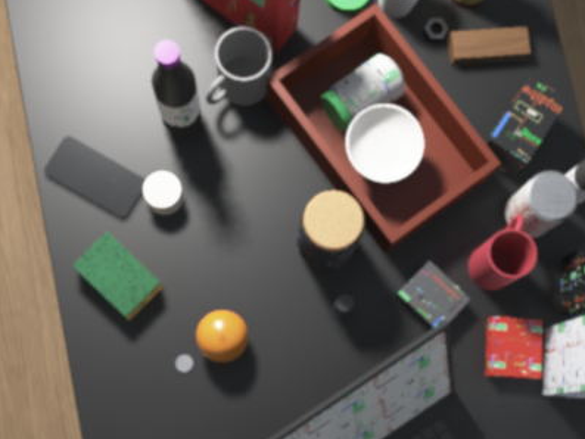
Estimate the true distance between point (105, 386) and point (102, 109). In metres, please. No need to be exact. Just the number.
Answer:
0.4
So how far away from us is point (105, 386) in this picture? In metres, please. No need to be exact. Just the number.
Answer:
1.2
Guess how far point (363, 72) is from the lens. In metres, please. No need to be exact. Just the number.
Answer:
1.3
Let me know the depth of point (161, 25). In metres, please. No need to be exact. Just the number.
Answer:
1.4
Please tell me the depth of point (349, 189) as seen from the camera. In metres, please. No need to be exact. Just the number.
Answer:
1.3
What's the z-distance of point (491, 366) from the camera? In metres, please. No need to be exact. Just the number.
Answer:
1.3
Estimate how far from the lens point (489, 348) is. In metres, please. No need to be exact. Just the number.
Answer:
1.3
